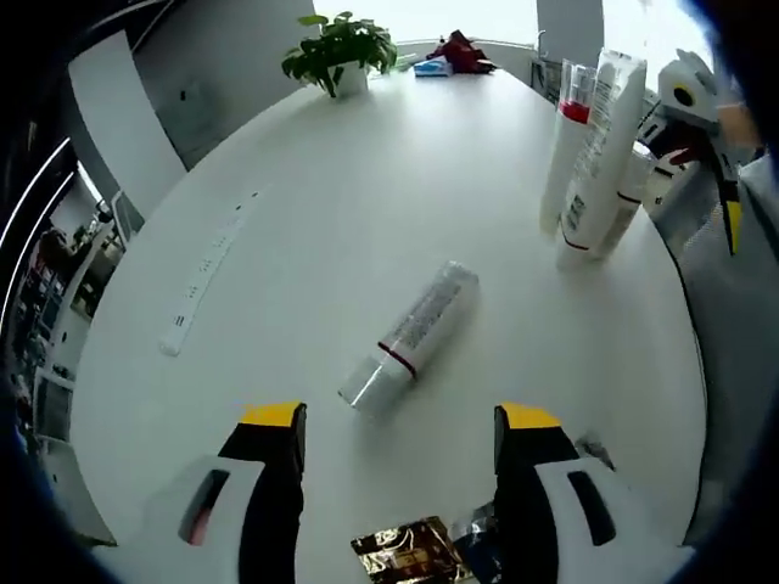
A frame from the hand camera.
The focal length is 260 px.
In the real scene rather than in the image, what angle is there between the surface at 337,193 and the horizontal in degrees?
0 deg

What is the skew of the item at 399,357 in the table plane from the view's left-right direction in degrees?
48 deg

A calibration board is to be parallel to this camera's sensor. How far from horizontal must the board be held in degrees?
35 deg

